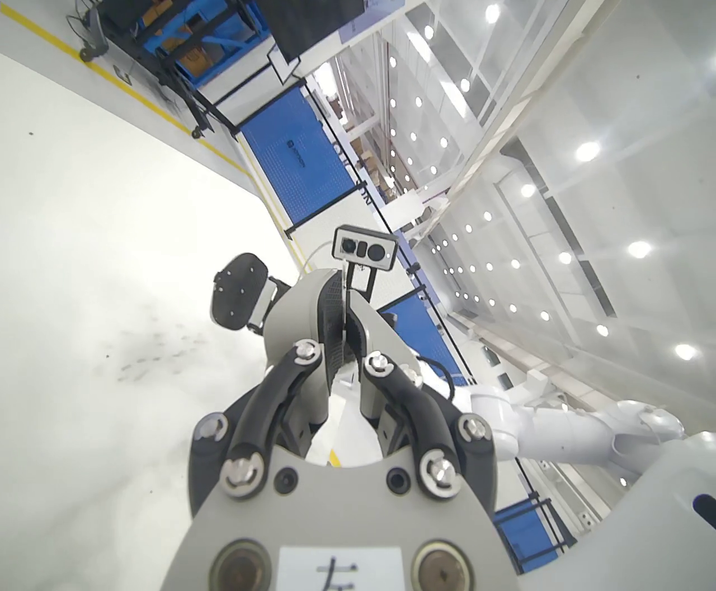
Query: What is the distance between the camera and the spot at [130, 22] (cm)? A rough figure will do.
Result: 138 centimeters
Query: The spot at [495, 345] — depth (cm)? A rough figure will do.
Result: 608 centimeters
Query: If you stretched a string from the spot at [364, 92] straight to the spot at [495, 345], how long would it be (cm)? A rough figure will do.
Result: 653 centimeters
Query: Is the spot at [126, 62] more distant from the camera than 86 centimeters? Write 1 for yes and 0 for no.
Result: 1
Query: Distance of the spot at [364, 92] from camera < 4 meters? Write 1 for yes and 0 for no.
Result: 0
